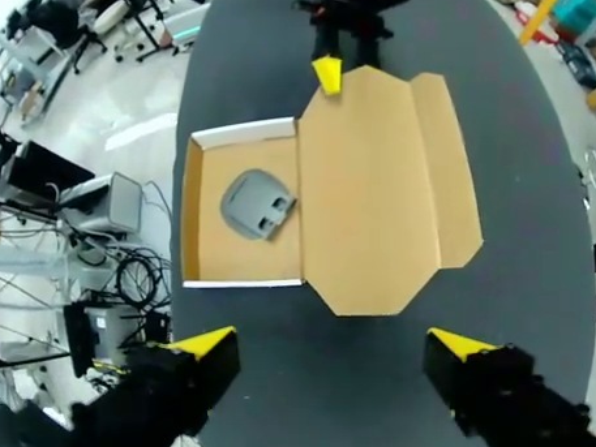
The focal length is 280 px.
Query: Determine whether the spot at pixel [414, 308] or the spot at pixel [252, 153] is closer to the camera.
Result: the spot at pixel [414, 308]
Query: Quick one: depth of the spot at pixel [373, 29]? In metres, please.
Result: 0.25 m
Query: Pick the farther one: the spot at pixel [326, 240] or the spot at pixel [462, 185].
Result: the spot at pixel [326, 240]
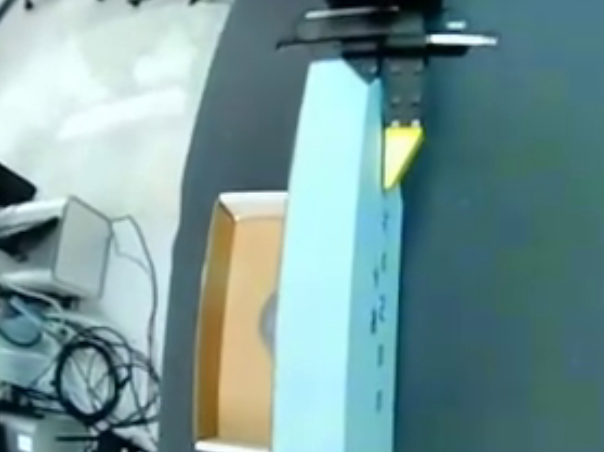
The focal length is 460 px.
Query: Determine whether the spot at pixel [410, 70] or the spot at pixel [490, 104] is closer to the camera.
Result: the spot at pixel [410, 70]
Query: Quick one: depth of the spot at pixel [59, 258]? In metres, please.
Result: 1.02 m
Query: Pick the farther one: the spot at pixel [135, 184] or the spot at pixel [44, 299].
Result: the spot at pixel [135, 184]
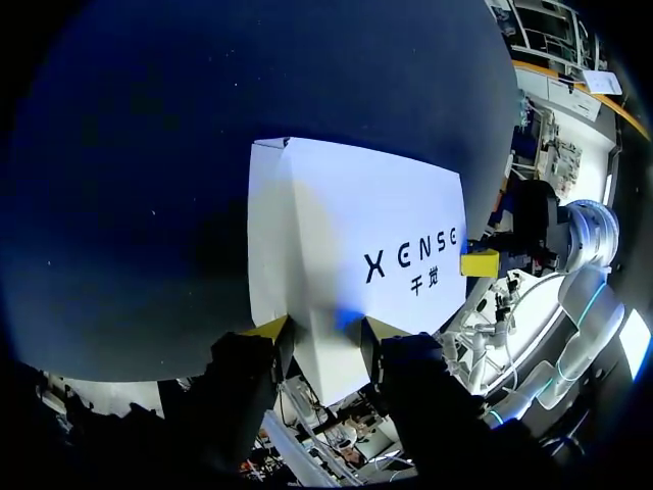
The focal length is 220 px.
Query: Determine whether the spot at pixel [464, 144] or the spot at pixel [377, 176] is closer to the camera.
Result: the spot at pixel [377, 176]
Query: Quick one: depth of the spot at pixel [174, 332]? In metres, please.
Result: 0.13 m
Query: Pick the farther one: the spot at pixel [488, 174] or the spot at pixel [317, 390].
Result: the spot at pixel [488, 174]
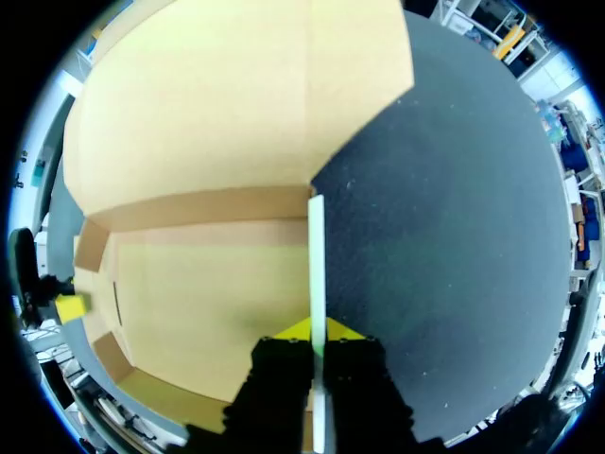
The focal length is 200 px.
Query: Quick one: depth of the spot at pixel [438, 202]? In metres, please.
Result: 0.11 m
